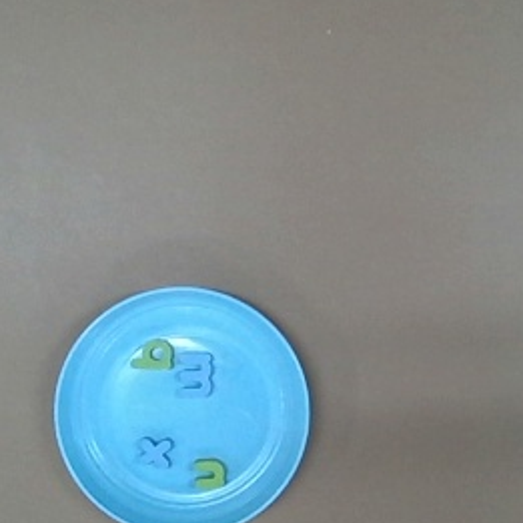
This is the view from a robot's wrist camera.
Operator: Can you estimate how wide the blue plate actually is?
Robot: 7.9 in
